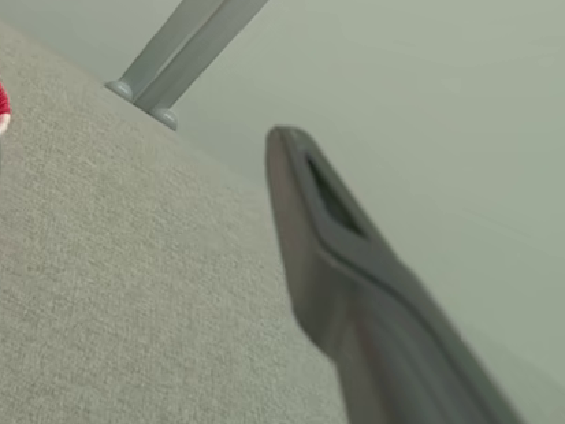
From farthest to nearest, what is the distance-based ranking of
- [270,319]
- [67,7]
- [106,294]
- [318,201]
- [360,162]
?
[360,162]
[67,7]
[270,319]
[106,294]
[318,201]

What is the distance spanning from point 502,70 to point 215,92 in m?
0.340

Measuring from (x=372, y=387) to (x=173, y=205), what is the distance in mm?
336

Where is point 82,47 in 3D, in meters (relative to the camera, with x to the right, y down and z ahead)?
(-0.227, -0.191, 0.742)

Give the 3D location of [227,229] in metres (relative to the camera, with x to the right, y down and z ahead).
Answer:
(-0.035, 0.011, 0.439)

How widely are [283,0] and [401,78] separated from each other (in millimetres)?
181

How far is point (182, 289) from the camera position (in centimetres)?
35.2

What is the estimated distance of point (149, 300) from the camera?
0.327 m

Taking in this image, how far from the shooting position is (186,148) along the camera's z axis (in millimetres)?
498

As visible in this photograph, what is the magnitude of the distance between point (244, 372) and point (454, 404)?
11.10 inches

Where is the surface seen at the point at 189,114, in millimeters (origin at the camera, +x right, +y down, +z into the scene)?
(-112, -121, 827)

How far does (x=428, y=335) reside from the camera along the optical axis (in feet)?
0.264

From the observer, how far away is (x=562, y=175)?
0.983 meters

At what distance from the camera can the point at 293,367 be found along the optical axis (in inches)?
14.97

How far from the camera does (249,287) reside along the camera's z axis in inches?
15.95

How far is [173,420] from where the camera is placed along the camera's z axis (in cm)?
29.1

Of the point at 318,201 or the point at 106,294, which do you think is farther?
the point at 106,294

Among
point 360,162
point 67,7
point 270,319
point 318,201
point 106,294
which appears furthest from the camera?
point 360,162

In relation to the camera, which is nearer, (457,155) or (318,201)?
(318,201)

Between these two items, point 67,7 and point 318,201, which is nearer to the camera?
point 318,201

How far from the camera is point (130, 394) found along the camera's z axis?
28.2 cm

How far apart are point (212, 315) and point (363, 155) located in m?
0.583
